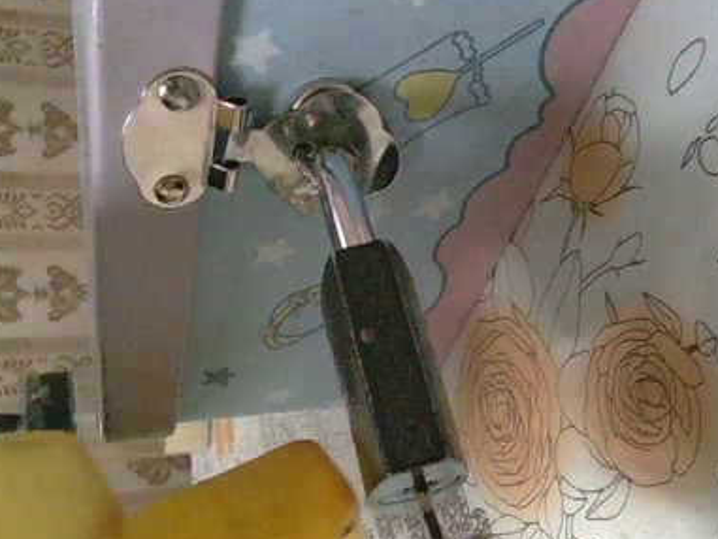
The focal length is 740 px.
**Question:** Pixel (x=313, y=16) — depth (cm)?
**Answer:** 10.0 centimeters.

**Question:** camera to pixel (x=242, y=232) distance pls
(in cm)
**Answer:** 12.6 centimeters.

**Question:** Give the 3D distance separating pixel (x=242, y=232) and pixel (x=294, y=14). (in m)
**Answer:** 0.040 meters.

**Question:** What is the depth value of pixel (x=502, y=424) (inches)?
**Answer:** 5.8 inches.

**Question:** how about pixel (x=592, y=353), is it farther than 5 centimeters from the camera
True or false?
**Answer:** True.

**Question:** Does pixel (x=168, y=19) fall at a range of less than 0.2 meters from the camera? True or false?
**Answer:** True.

